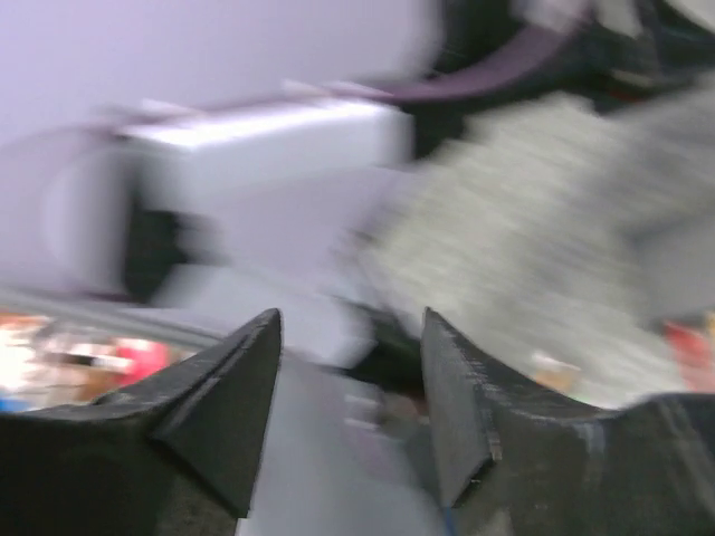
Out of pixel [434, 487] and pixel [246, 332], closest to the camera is pixel [246, 332].
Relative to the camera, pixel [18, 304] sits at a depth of 0.619 m.
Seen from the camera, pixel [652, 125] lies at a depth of 0.443 m.
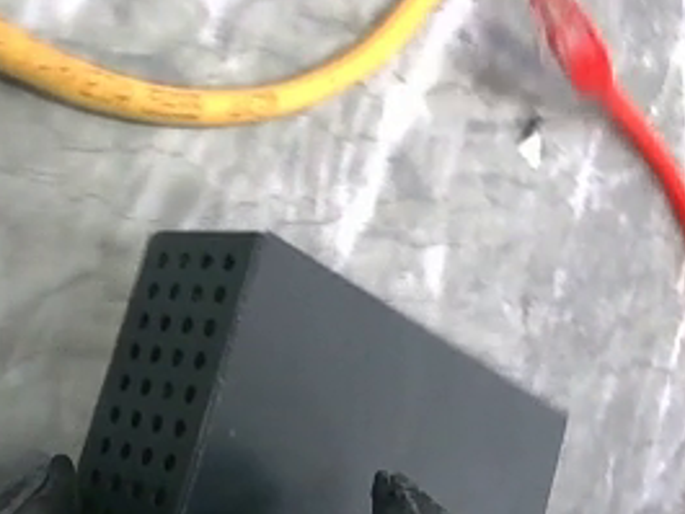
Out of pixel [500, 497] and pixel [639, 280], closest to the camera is pixel [500, 497].
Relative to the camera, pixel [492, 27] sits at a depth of 0.233 m.
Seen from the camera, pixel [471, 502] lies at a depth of 0.188 m.
